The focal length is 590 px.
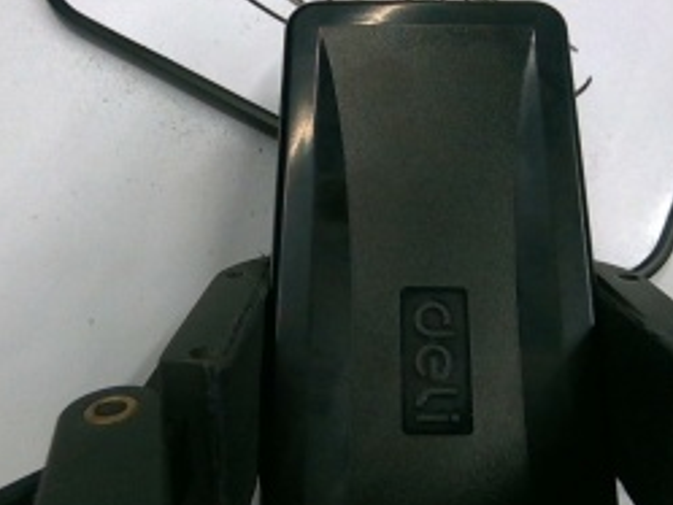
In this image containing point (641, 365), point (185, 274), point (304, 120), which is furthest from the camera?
point (185, 274)

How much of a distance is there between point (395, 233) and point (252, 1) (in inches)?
3.66

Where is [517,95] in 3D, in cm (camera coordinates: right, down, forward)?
(2.8, -2.4, 8.8)

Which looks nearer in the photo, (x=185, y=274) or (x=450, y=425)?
(x=450, y=425)

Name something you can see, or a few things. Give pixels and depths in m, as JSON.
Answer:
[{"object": "black whiteboard eraser", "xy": [428, 306], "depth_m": 0.079}]

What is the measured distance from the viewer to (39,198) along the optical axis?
0.430 ft

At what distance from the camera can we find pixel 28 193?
0.131m

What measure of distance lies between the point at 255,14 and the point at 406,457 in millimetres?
115

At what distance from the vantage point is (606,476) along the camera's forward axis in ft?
0.237

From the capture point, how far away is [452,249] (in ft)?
0.266

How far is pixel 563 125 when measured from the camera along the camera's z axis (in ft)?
0.284

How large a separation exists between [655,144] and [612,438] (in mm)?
87

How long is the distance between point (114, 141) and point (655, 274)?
0.124m

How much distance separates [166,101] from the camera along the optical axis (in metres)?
0.139

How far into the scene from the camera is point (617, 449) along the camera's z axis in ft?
0.242

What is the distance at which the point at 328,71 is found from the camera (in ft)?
0.299

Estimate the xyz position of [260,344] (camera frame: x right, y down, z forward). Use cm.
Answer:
(-1.0, 1.2, 8.0)

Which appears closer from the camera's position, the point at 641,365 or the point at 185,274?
the point at 641,365
